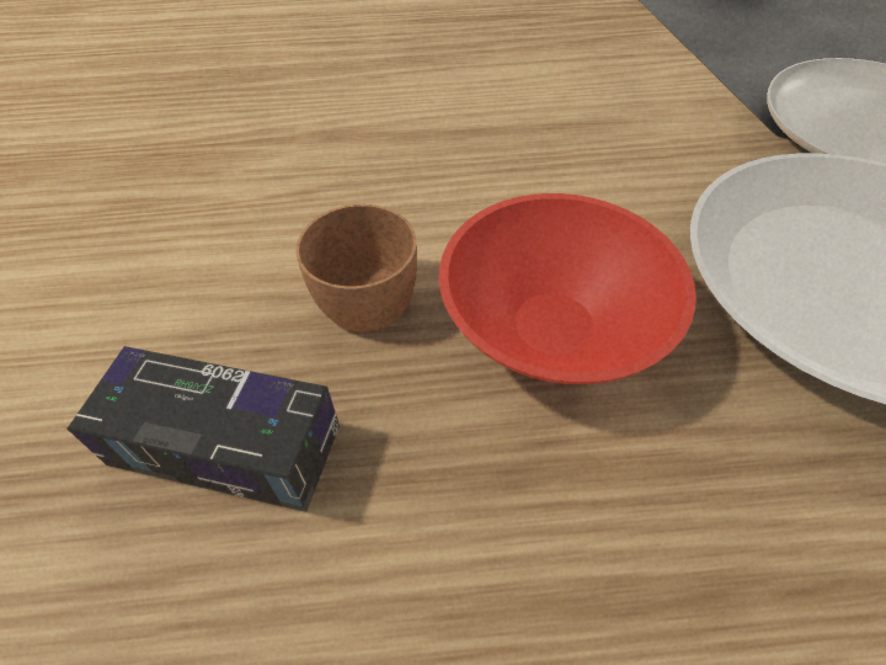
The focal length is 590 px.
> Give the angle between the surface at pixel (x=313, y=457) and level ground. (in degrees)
90°
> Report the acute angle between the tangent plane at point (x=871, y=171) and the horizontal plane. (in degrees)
44°
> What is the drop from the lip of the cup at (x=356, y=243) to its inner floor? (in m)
0.043 m
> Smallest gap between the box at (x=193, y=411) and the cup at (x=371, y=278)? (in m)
0.052 m
